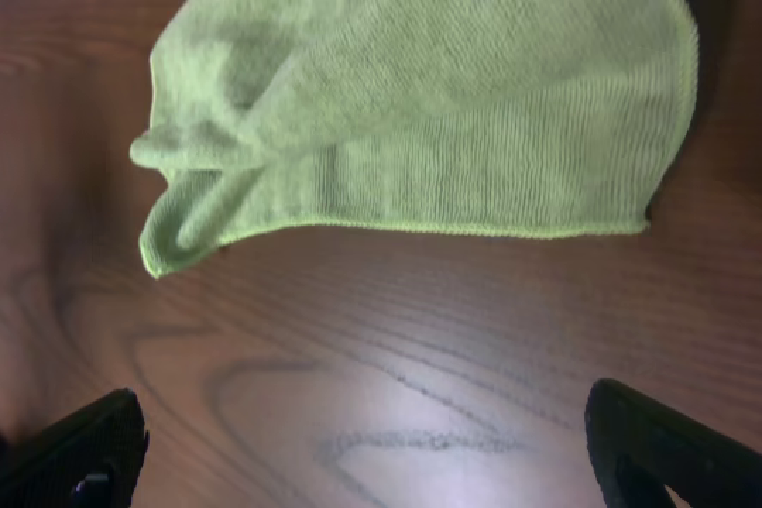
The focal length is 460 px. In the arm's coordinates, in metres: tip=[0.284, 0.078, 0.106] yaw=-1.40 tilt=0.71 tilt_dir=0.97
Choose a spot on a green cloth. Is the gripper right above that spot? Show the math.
Green cloth: at (463, 117)
Spot straight below the gripper: (501, 346)
Offset right in the image: about -0.012 m
Offset up in the image: about 0.096 m
Image right, in the arm's axes = (cos(yaw), sin(yaw)) = (cos(-1.40), sin(-1.40)) = (0.170, -0.985)
Image up, in the arm's axes = (-sin(yaw), cos(yaw)) = (0.985, 0.170)
Move = offset right * image right + offset up * image up = -0.012 * (0.170, -0.985) + 0.096 * (0.985, 0.170) = (0.093, 0.028) m
Goal = tip + move = (0.284, 0.078) + (0.093, 0.028) = (0.377, 0.106) m
Length of the move = sqrt(0.093^2 + 0.028^2) = 0.097 m
Lined up (within 0.02 m)? 0.097 >= 0.02, so no
